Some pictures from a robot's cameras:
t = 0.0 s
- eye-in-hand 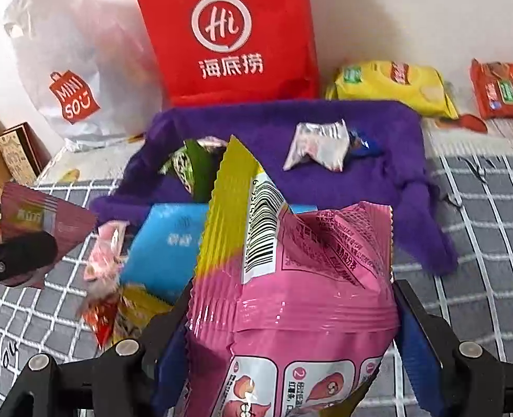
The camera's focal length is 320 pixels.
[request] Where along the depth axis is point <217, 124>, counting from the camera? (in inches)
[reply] It's roughly 17.8 inches from the lens.
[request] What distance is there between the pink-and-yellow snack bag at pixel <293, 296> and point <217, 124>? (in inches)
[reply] Best guess: 15.8 inches.
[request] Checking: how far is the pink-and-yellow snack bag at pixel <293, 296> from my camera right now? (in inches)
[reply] I'd say 3.3 inches.
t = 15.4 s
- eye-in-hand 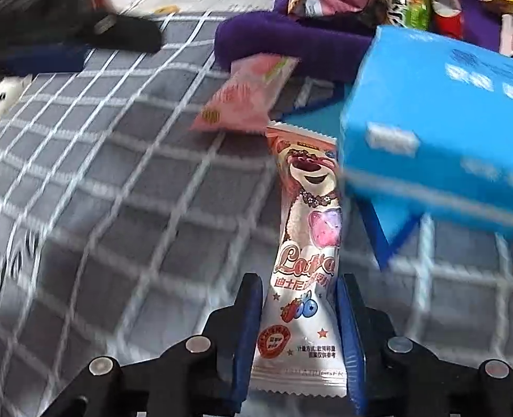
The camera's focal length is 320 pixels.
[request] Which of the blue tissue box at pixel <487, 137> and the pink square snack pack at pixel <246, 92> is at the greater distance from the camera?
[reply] Farther: the pink square snack pack
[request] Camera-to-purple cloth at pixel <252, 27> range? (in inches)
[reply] 7.7 inches or so.
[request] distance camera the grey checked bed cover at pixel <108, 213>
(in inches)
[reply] 7.0 inches.
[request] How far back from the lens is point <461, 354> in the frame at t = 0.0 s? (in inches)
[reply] 2.5 inches or so.
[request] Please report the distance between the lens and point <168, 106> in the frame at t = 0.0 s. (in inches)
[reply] Depth: 20.3 inches.
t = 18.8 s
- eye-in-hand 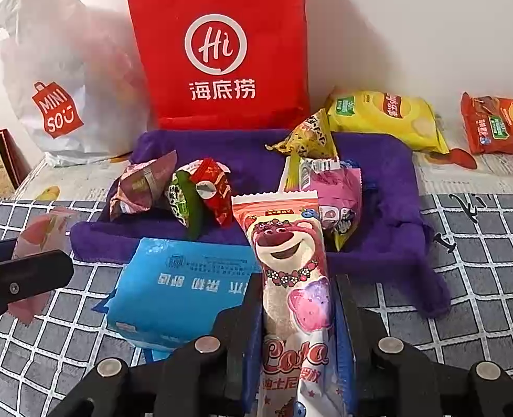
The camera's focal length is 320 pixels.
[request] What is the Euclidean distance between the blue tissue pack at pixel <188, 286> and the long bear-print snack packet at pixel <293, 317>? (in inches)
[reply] Approximately 5.8 inches.
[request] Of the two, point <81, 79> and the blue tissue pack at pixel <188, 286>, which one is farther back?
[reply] Point <81, 79>, it's more distant.
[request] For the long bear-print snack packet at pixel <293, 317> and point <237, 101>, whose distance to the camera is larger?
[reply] Point <237, 101> is further.
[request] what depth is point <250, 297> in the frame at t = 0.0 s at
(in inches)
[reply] Somewhere near 3.5 inches.
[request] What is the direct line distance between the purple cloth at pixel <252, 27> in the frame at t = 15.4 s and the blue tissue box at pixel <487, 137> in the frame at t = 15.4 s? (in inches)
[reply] About 6.5 inches, straight-line.
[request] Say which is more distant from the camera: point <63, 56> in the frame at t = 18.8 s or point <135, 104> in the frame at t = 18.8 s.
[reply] Farther: point <135, 104> in the frame at t = 18.8 s
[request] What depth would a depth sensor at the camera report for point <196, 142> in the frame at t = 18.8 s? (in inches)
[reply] About 17.4 inches.
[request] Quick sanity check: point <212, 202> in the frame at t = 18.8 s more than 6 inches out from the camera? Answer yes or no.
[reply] Yes
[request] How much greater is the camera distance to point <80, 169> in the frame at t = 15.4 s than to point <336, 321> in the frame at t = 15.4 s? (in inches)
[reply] That's about 4.2 inches.
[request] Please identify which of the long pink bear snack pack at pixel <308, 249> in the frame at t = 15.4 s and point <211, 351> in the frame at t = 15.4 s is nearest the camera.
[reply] Point <211, 351> in the frame at t = 15.4 s is the nearer one.
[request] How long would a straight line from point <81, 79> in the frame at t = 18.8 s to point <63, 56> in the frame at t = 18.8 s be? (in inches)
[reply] About 1.8 inches, straight-line.
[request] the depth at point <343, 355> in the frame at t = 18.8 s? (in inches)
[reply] Estimated at 3.1 inches.
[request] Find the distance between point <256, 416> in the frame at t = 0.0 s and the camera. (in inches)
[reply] 3.0 inches, roughly.
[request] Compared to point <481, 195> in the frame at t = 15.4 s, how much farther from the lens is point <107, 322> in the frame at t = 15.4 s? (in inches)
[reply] Roughly 1.2 inches farther from the camera.
